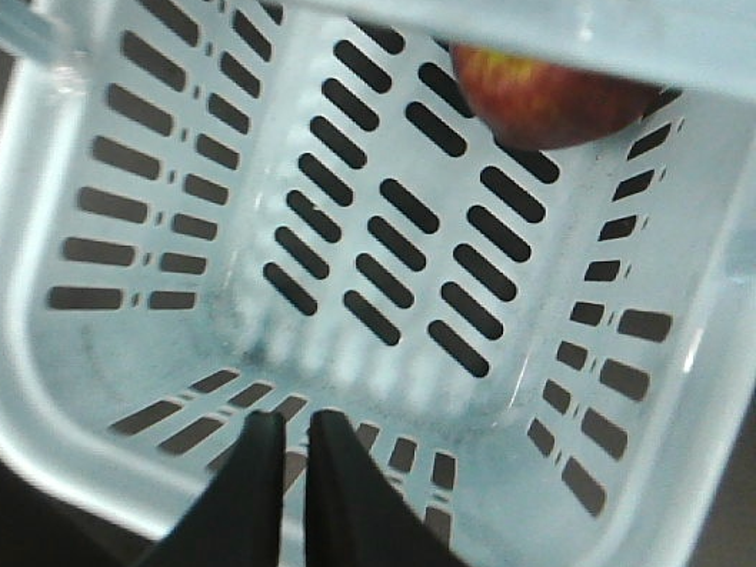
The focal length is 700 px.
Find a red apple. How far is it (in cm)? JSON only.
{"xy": [538, 106], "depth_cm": 25.5}
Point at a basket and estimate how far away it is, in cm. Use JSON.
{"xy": [267, 213], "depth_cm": 33.2}
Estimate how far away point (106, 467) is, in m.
0.21
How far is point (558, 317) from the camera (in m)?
0.32
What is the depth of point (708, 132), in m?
0.23
